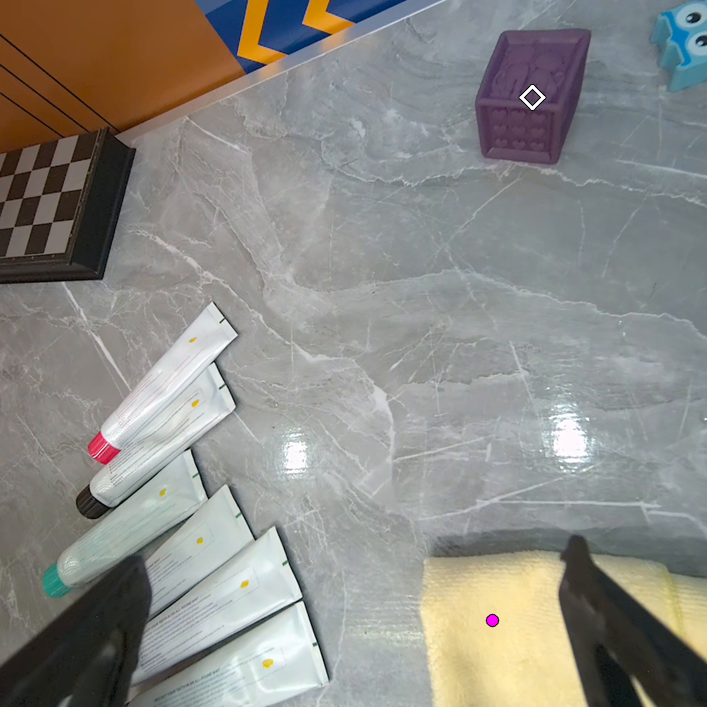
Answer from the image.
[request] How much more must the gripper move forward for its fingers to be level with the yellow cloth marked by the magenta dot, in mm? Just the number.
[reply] 81
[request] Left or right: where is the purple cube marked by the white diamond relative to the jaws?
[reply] right
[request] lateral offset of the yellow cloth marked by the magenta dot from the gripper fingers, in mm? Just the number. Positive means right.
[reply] 75
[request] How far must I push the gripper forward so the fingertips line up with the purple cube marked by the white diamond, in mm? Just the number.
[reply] 241
